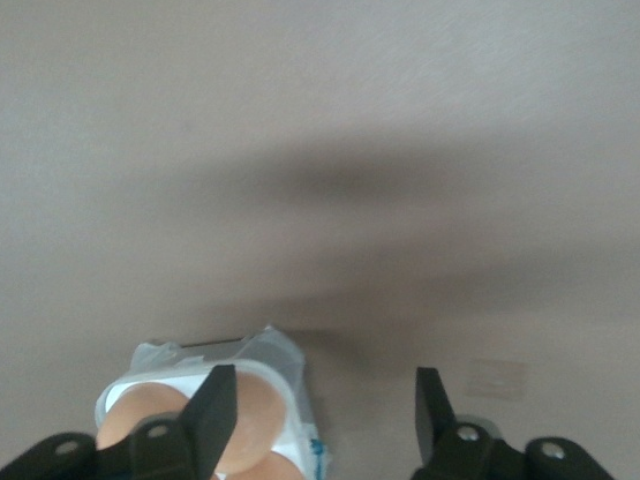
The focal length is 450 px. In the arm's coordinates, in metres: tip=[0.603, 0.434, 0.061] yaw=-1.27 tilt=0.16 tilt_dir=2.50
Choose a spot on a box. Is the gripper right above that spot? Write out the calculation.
Box: pixel (280, 364)
Going straight down, the gripper lands at: (352, 314)
Error right in the image ≈ -0.033 m
Error up in the image ≈ -0.019 m
Image right, in the arm's axes = (cos(yaw), sin(yaw)) = (cos(-1.27), sin(-1.27)) = (0.296, -0.955)
Image up, in the arm's axes = (-sin(yaw), cos(yaw)) = (0.955, 0.296)
Move = error right × image right + error up × image up = -0.033 × (0.296, -0.955) + (-0.019) × (0.955, 0.296) = (-0.028, 0.026) m
Goal = tip + move = (0.603, 0.434) + (-0.028, 0.026) = (0.575, 0.460) m
Distance to move = √((-0.028)² + 0.026²) = 0.038 m
Lined up (within 0.02 m)? 0.038 ≥ 0.02, so no
